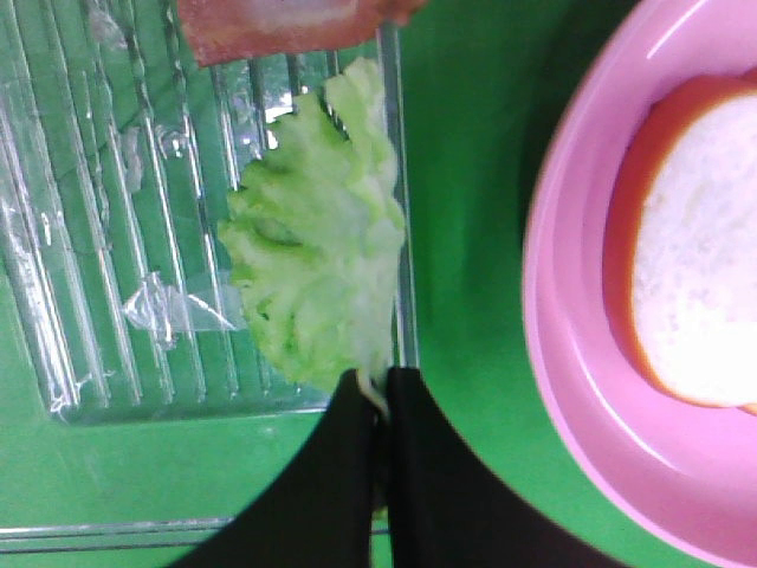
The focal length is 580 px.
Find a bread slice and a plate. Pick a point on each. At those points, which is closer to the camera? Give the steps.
Bread slice: at (679, 257), depth ≈ 15.9 cm
Plate: at (674, 462), depth ≈ 19.0 cm
Comparison: 15.9 < 19.0
Answer: bread slice
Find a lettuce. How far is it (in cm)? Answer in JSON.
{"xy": [288, 245], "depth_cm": 17.6}
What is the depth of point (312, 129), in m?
0.16
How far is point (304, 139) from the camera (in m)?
0.17
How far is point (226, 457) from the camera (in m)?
0.21
